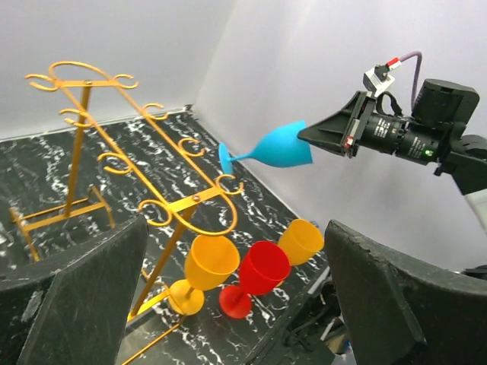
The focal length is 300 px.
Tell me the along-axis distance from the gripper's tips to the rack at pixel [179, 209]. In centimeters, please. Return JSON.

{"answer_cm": 9.5}

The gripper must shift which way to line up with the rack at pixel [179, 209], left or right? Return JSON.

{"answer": "left"}

